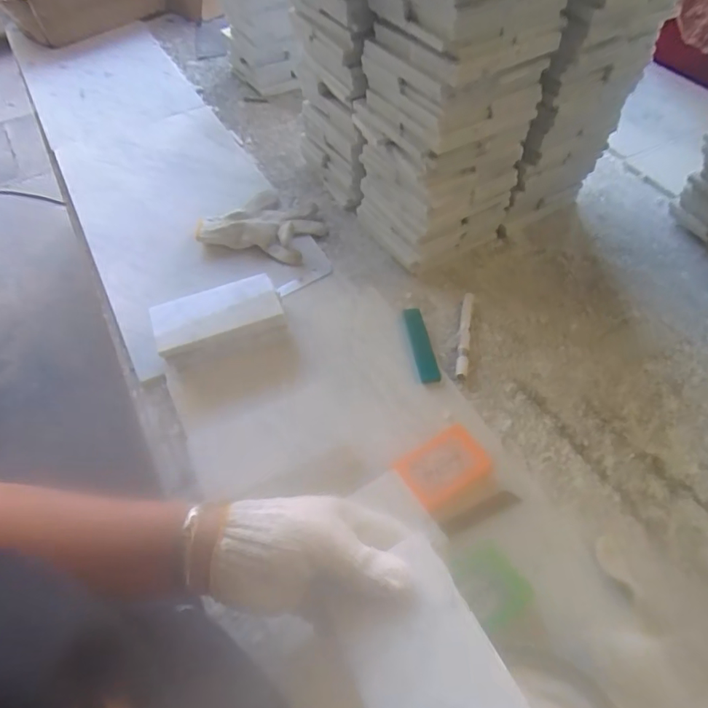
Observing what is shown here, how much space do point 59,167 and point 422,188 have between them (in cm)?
69.8

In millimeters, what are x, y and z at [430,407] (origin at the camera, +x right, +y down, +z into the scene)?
(89, 63, 602)

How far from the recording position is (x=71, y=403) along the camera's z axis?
5.630 ft

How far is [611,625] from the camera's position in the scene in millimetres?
449

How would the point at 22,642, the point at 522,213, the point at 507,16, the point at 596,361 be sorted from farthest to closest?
the point at 522,213 → the point at 596,361 → the point at 507,16 → the point at 22,642

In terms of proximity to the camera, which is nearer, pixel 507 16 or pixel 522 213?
pixel 507 16

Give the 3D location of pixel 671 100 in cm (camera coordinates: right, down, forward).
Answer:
(57.9, -46.0, 93.5)

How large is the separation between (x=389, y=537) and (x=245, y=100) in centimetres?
99.1

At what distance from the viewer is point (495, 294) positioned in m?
0.713

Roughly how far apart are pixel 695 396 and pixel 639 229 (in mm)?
294

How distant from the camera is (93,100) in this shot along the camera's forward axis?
106.2 cm

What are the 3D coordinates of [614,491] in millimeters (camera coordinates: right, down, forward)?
(278, 147, 547)

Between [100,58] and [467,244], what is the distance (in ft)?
3.173

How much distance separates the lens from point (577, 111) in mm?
671

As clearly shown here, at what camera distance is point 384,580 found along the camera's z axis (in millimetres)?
305

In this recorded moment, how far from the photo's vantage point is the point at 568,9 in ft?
1.815

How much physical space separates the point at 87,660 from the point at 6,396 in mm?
1814

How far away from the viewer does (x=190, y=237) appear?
2.635ft

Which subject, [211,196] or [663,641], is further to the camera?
[211,196]

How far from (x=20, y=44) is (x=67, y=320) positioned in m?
0.856

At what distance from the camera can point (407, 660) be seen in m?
0.287

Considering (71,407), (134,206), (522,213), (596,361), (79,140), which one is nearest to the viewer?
(596,361)

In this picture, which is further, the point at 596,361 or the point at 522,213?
the point at 522,213
